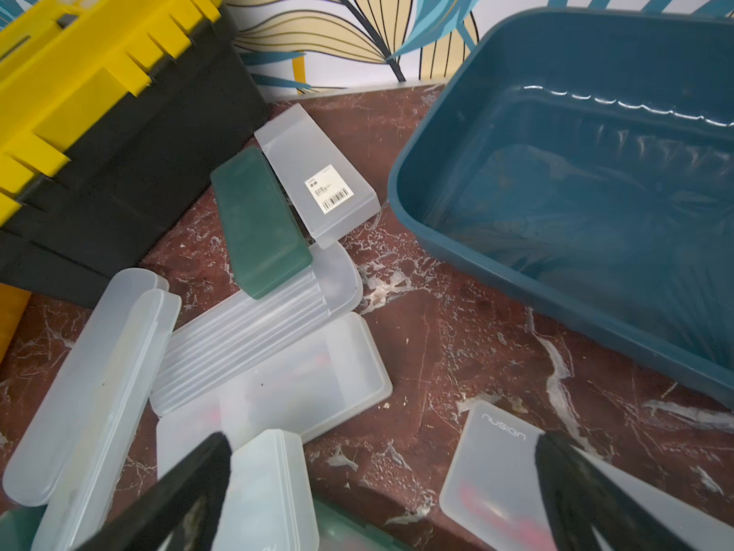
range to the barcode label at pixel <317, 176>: 318 millimetres
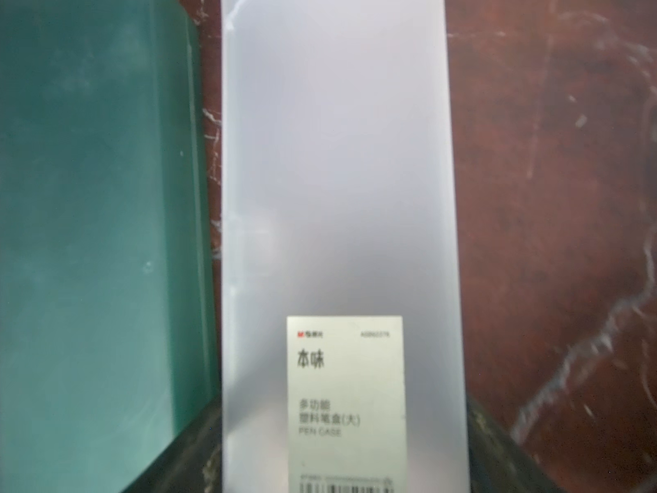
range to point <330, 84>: 88 millimetres
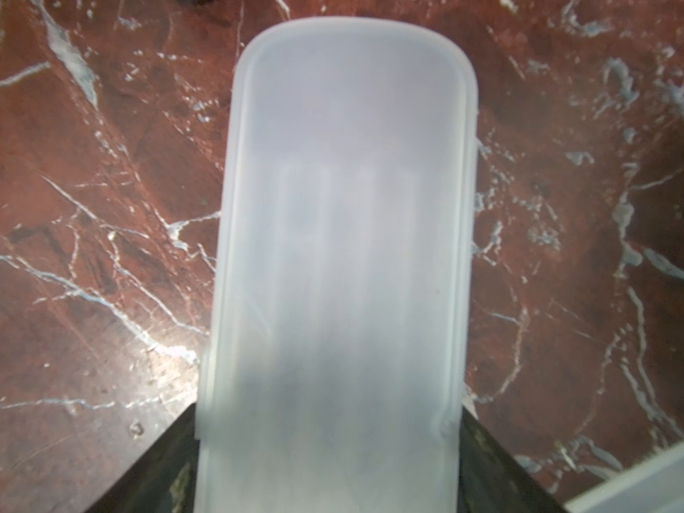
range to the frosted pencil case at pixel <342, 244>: 100 millimetres
